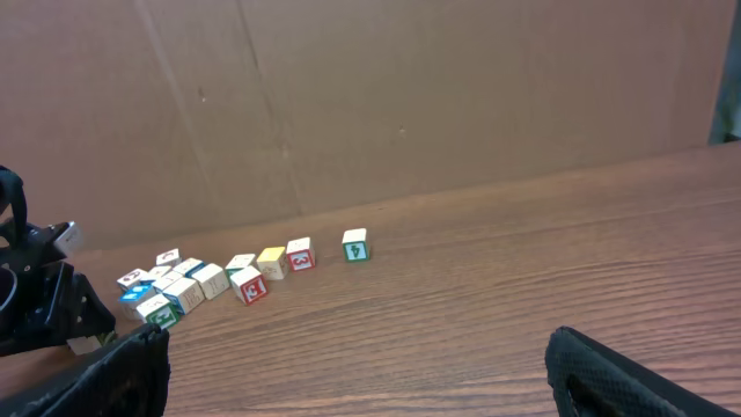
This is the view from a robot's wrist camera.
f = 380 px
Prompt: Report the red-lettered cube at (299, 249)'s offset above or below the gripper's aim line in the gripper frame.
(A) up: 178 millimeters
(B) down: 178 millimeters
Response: (B)

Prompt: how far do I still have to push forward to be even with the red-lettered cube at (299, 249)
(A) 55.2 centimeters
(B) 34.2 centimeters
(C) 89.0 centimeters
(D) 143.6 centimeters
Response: (B)

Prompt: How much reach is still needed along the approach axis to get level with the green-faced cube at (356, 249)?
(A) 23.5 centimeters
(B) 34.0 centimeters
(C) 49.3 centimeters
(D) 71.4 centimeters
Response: (B)

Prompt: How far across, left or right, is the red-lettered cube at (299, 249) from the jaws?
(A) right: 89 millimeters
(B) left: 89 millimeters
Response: (B)

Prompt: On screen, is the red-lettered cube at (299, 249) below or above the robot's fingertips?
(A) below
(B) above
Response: (B)

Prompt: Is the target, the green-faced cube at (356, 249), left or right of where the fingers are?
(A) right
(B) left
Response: (B)

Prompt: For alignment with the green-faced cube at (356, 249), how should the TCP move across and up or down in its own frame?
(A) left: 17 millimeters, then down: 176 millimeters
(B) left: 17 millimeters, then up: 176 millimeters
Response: (A)

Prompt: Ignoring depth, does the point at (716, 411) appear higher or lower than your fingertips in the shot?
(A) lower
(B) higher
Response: (A)

